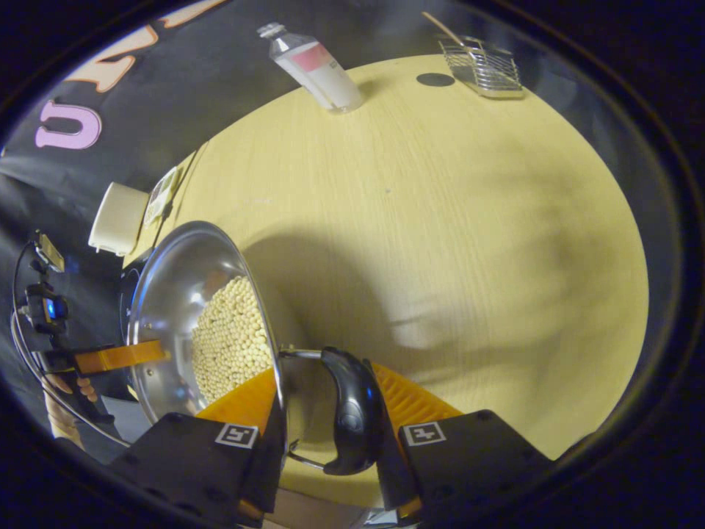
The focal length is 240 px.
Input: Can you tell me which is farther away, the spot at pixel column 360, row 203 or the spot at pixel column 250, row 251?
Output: the spot at pixel column 250, row 251
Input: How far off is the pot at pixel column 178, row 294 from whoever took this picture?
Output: about 8.7 inches
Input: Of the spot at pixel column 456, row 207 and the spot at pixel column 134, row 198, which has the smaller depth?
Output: the spot at pixel column 456, row 207
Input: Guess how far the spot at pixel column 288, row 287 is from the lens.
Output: about 8.9 inches
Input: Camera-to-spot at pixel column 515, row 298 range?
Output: about 5.8 inches
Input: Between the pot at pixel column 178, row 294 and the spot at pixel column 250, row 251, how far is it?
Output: about 4.3 inches
